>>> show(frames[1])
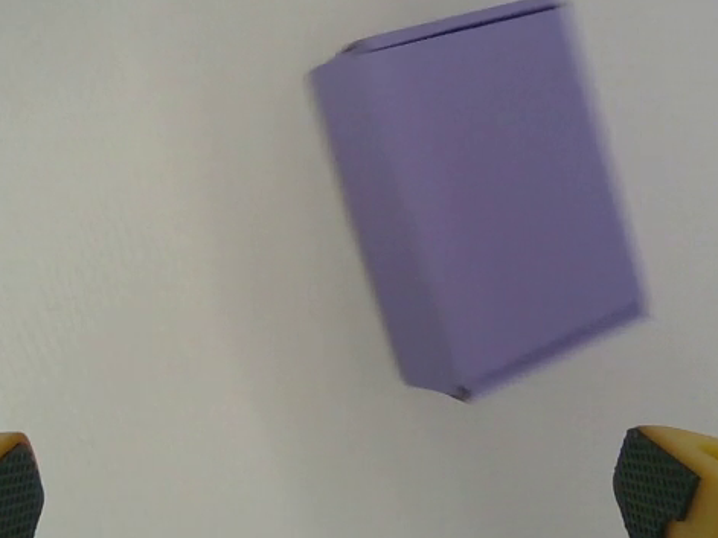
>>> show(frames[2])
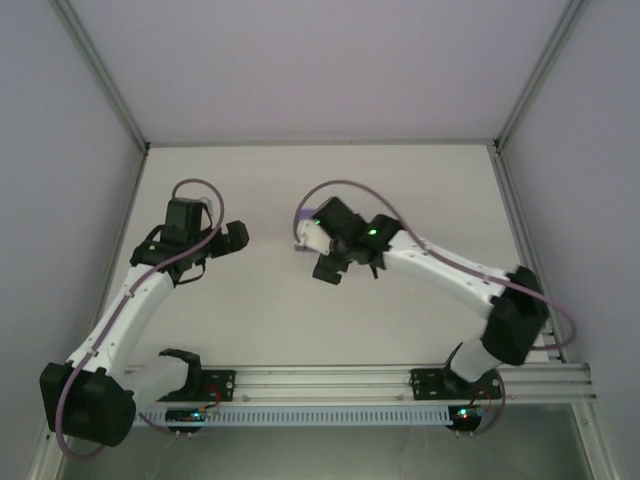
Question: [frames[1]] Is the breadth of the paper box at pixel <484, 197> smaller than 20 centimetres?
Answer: yep

